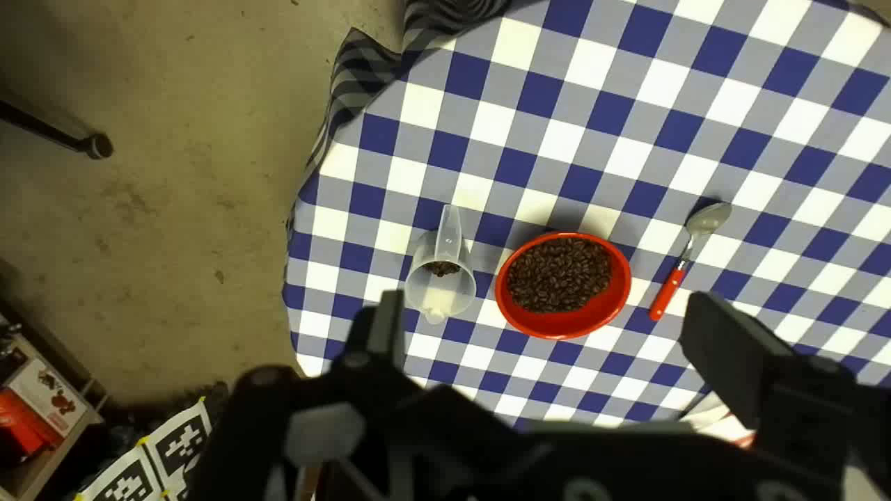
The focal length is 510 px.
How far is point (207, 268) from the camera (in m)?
1.651
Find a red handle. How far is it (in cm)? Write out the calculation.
Location: (672, 282)
Edge pixels: (651, 319), (680, 269)
Size in the image = √((680 − 651)² + (319 − 269)²) = 58 px
Real size ≈ 8.1 cm
Distance from the camera = focal length × real size ÷ size in the image = 510 × 8.1 ÷ 58 = 71.2 cm
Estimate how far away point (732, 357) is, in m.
0.135
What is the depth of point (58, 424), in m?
1.686
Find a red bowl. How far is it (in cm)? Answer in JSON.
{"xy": [552, 325], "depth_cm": 68.1}
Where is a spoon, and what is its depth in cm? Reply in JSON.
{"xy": [713, 214], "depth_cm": 60.8}
